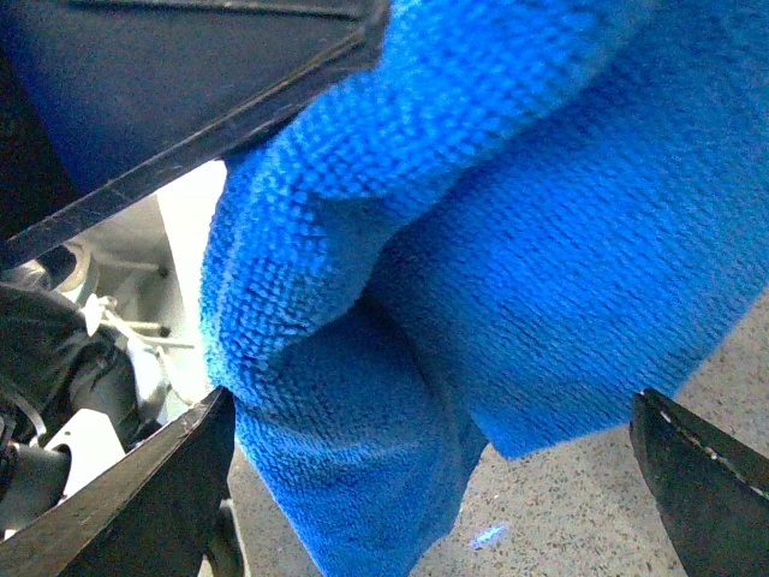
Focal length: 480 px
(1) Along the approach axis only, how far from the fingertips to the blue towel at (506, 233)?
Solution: 0.5 in.
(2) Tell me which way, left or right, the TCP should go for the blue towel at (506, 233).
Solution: Right.
